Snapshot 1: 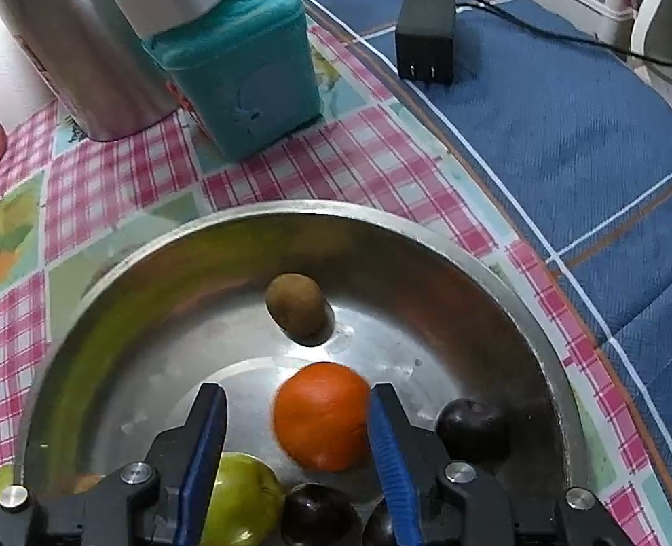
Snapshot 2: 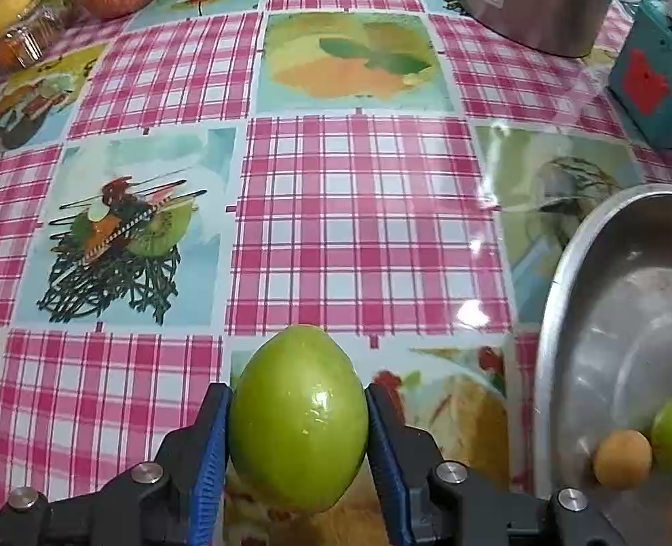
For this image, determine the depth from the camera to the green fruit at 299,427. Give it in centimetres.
8.8

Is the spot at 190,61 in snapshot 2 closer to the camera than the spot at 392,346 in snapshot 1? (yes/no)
No.

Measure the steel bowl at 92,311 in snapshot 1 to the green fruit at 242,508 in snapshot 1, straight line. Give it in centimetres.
11.5

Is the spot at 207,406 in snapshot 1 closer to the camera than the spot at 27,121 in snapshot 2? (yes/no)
Yes.

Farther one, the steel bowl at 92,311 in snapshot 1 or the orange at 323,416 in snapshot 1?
steel bowl

